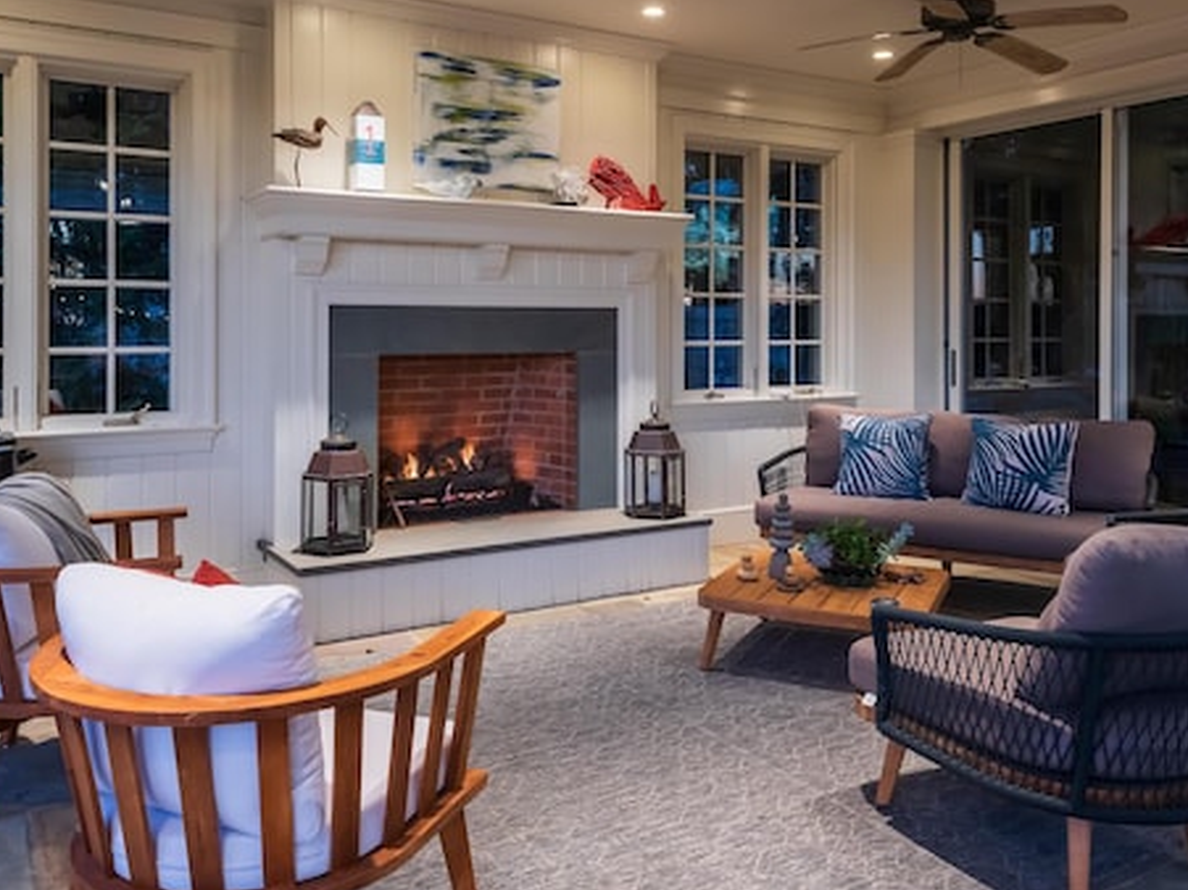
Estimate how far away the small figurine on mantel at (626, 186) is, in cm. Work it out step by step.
Edges: (588, 166), (663, 209)
True span ≈ 44.7 cm
Span in the image = sqrt((663 - 588)^2 + (209 - 166)^2) = 86 px
Focal length ≈ 1030 px
Depth = focal length * true span / span in the image = 1030 * 44.7 / 86 = 535.4 cm
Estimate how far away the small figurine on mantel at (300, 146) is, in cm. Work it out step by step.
Edges: (275, 130), (301, 184)
True span ≈ 26.0 cm
Span in the image = sqrt((301 - 275)^2 + (184 - 130)^2) = 60 px
Depth = focal length * true span / span in the image = 1030 * 26.0 / 60 = 446.3 cm
